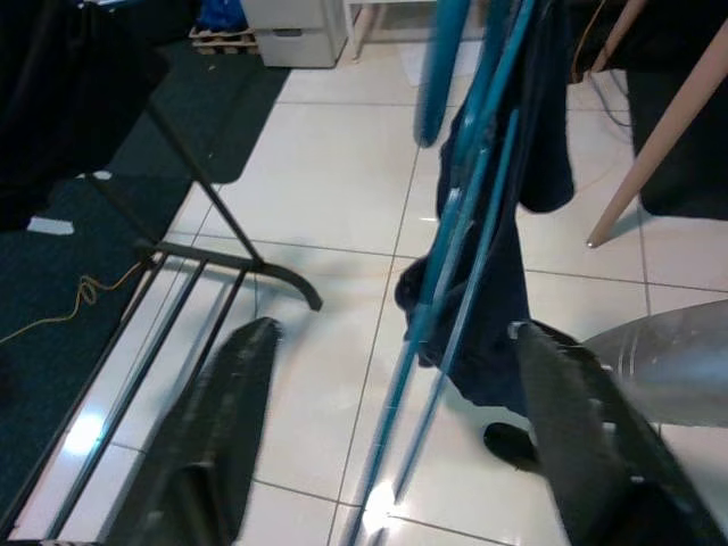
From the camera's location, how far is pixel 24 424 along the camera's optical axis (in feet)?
3.365

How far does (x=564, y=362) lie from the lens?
0.086 m

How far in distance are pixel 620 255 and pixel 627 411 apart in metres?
1.171

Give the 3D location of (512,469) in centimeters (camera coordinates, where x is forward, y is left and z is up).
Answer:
(88.0, -26.8, -36.7)

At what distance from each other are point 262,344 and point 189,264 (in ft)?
4.167

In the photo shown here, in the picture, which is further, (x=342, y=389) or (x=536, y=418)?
(x=342, y=389)

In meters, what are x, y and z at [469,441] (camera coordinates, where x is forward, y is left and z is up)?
(0.915, -0.194, -0.327)

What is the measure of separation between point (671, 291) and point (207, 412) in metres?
1.188

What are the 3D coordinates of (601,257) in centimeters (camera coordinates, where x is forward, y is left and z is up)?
(111.2, -55.0, 3.9)

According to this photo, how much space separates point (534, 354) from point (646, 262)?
3.809ft

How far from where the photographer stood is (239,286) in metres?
1.146

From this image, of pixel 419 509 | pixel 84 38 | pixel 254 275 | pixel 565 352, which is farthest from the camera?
pixel 254 275

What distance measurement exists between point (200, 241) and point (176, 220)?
0.135m

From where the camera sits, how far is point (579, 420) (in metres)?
0.078

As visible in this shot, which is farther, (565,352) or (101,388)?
(101,388)

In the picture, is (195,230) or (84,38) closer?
(84,38)

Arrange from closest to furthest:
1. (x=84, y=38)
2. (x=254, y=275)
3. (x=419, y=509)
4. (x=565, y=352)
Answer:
(x=565, y=352), (x=84, y=38), (x=419, y=509), (x=254, y=275)

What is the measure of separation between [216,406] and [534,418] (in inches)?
2.44

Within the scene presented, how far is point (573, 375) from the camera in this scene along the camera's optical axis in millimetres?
82

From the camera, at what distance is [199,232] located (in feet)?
4.346

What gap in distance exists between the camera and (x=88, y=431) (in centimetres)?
101.5

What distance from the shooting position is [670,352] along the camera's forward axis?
0.437 metres

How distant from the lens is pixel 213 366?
0.087 m
